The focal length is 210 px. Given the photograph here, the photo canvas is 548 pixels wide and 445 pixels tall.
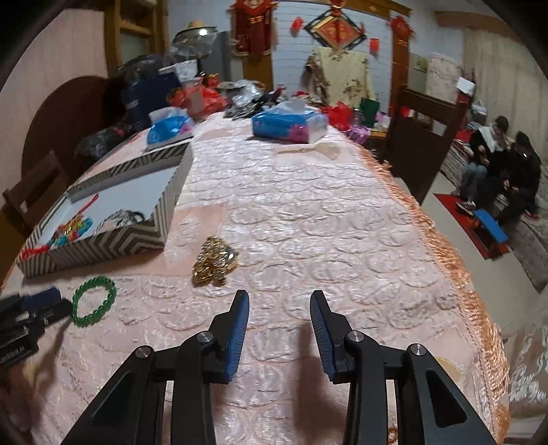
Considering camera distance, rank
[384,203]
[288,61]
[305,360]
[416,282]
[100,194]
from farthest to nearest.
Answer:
[288,61]
[100,194]
[384,203]
[416,282]
[305,360]

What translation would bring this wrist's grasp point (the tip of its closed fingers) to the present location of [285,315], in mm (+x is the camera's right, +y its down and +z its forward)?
(5, 12, 7)

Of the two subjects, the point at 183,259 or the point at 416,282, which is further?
the point at 183,259

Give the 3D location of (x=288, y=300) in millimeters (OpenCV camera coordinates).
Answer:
(9, 40, 144)

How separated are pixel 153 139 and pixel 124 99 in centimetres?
51.4

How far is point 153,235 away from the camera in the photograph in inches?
6.70

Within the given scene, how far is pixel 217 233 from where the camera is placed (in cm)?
19.7

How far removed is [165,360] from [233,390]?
0.06 m

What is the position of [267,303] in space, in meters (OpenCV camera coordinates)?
(-0.006, 0.042, 0.143)

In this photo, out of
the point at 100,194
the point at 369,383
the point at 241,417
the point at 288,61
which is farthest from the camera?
the point at 288,61

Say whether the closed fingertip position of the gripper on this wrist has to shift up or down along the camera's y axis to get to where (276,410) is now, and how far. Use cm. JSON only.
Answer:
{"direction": "down", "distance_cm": 5.7}

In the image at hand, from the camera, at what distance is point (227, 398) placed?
9.6cm

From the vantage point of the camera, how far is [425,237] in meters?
0.18

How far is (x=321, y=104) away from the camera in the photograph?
2221mm

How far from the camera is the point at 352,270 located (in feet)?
0.52

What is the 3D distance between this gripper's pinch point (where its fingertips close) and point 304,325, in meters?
0.02

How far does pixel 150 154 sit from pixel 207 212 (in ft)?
0.71

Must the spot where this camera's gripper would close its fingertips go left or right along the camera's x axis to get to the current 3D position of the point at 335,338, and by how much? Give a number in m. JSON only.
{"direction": "right", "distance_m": 0.022}

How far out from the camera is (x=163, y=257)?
178 millimetres

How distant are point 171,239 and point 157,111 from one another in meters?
0.48

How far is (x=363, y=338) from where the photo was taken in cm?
7.2

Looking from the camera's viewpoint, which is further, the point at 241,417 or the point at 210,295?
the point at 210,295

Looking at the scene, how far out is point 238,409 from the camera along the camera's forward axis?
91 millimetres

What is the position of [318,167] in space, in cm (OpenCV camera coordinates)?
(6.2, -10.9, 28.7)

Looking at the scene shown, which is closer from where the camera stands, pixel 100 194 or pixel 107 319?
pixel 107 319

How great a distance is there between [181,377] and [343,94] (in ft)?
10.18

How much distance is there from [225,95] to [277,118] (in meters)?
0.54
